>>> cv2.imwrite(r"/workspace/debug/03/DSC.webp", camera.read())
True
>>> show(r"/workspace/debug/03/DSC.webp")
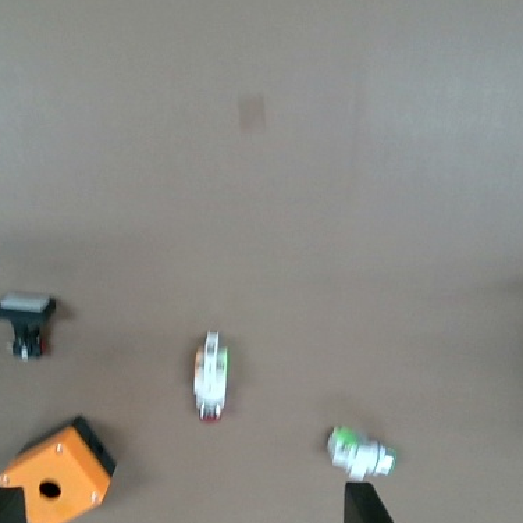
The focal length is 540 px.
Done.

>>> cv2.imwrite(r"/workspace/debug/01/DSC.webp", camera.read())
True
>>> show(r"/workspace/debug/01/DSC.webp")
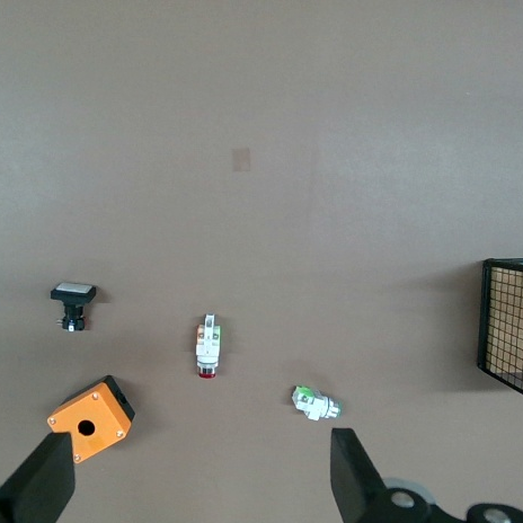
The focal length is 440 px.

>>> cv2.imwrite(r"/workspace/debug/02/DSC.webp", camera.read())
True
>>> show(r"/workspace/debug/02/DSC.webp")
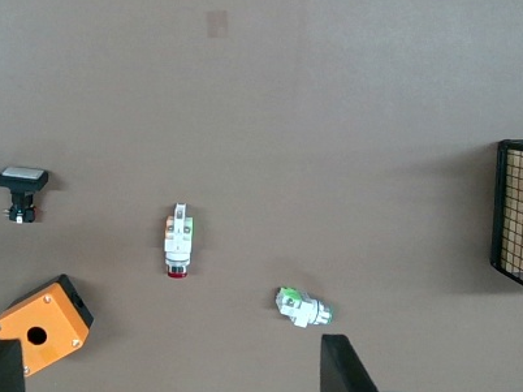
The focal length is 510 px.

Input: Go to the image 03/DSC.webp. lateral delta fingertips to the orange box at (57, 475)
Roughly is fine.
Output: Best guess: 14 centimetres to the left.
